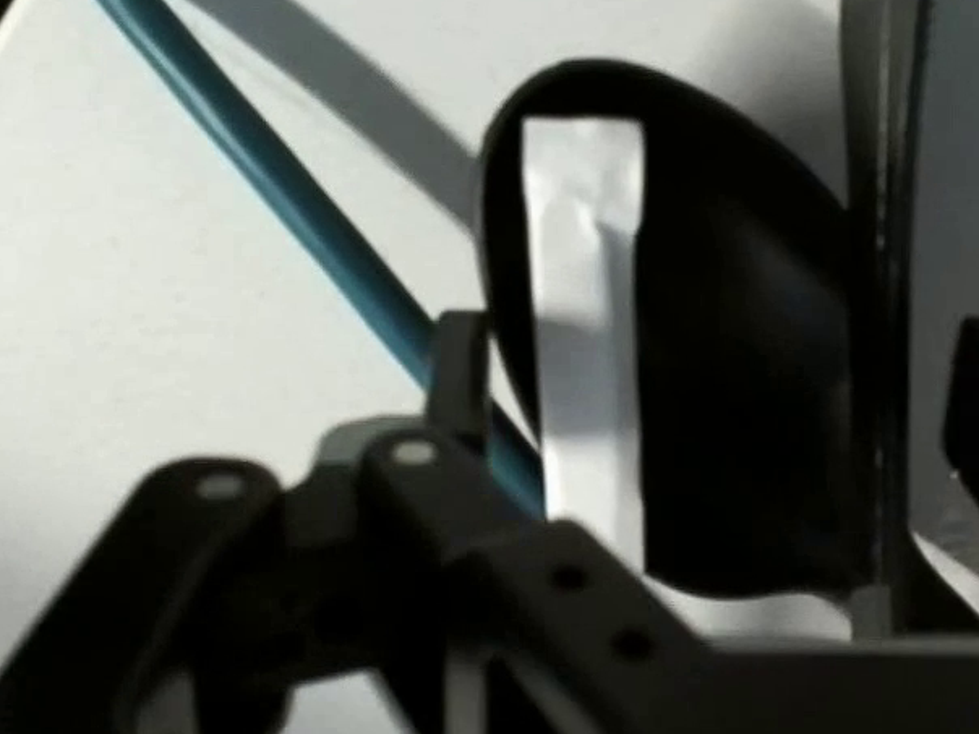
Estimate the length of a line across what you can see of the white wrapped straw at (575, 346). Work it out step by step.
Real size ≈ 1.3 cm
Edge pixels: (535, 346), (636, 346)
Size in the image = 636 - 535 = 101 px
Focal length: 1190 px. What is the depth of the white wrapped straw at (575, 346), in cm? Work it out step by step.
Depth = focal length * real size / size in the image = 1190 * 1.3 / 101 = 15.3 cm
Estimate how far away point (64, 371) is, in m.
0.21
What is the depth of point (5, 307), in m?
0.21
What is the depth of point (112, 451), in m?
0.21
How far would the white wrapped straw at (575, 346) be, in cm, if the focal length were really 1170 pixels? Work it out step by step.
Depth = focal length * real size / size in the image = 1170 * 1.3 / 101 = 15.1 cm
